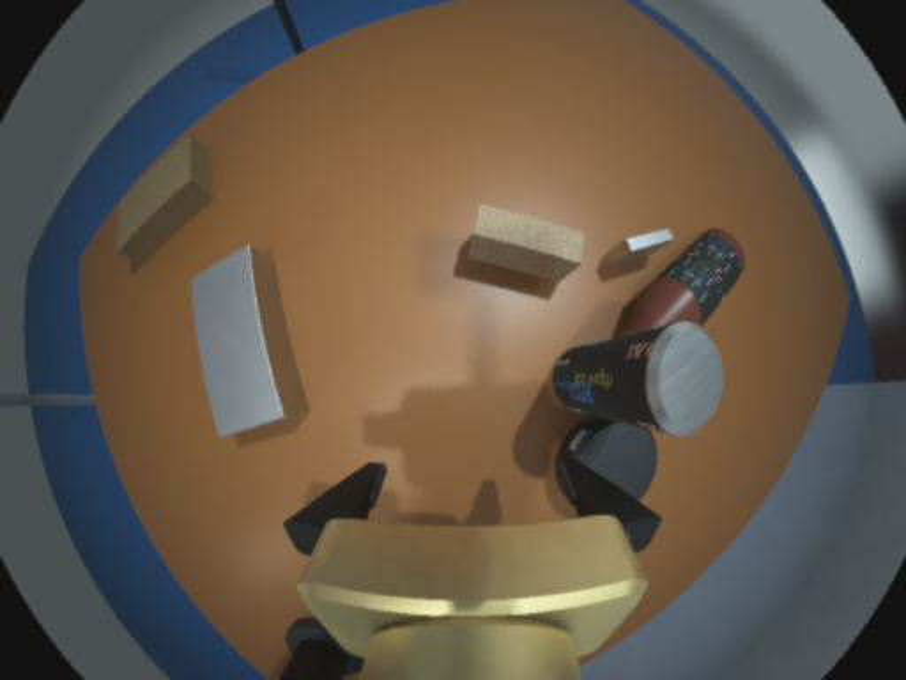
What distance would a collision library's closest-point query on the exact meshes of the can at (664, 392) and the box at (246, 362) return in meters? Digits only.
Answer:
0.198
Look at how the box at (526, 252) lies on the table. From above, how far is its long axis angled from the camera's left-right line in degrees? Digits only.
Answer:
13
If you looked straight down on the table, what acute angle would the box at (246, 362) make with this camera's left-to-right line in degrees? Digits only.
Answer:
71
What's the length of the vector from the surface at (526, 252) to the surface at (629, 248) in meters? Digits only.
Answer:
0.088
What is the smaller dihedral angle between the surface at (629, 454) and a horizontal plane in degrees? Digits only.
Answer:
0
